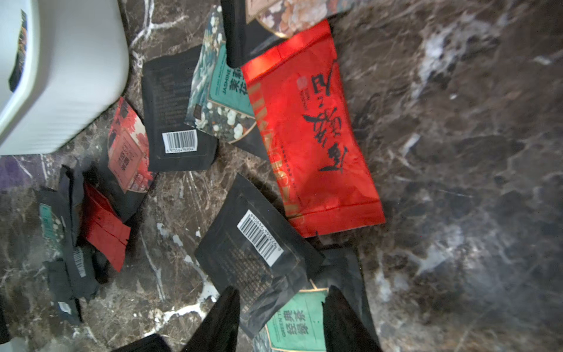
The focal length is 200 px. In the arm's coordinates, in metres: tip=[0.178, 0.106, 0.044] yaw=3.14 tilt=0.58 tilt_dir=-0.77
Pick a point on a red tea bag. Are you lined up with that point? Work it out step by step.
Red tea bag: at (325, 182)
Going straight down, the gripper lands at: (299, 265)
Gap right in the image ≈ 0.016 m
Gap up in the image ≈ 0.049 m
Image right, in the arm's axes = (cos(yaw), sin(yaw)) = (cos(3.14), sin(3.14)) = (-1.000, 0.002)
Image up, in the arm's axes = (-sin(yaw), cos(yaw)) = (-0.002, -1.000)
Move = gap right * image right + gap up * image up = 0.016 * (-1.000, 0.002) + 0.049 * (-0.002, -1.000) = (-0.016, -0.049) m
Target = tip + move = (0.178, 0.106) + (-0.016, -0.049) = (0.162, 0.057) m
Distance to move = sqrt((-0.016)^2 + (-0.049)^2) = 0.052 m
Lined up (within 0.02 m)? 0.052 >= 0.02, so no
